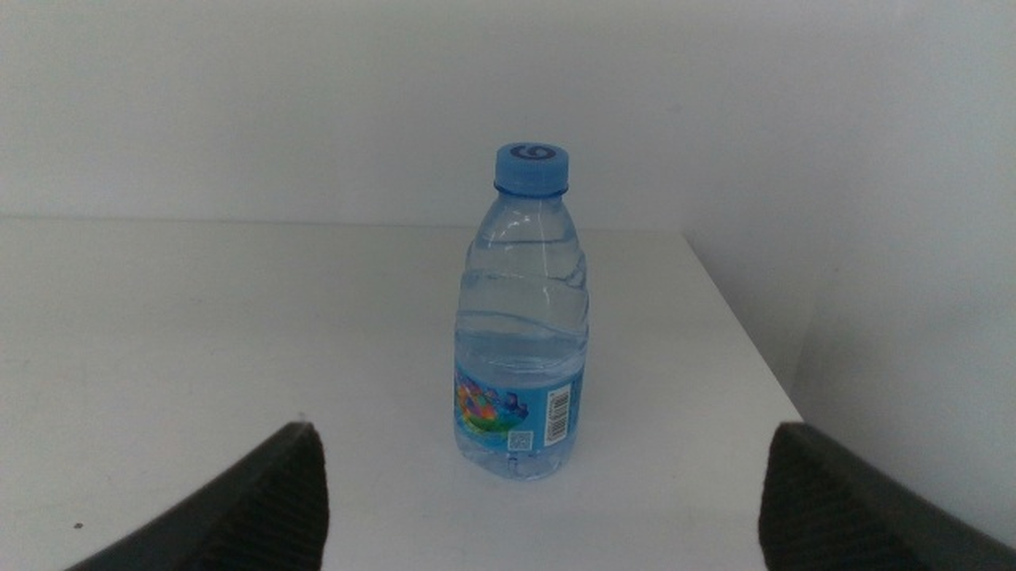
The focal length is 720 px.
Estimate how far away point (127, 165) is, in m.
0.596
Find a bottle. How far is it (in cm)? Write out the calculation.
Pixel: (524, 298)
Edge pixels: (460, 306), (586, 315)
Apparent span = sqrt((586 - 460)^2 + (315 - 306)^2) = 126 px
True span: about 6.1 cm
Distance = focal length * true span / apparent span = 720 * 6.1 / 126 = 34.9 cm
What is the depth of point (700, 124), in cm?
60.0
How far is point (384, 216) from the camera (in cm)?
62.9
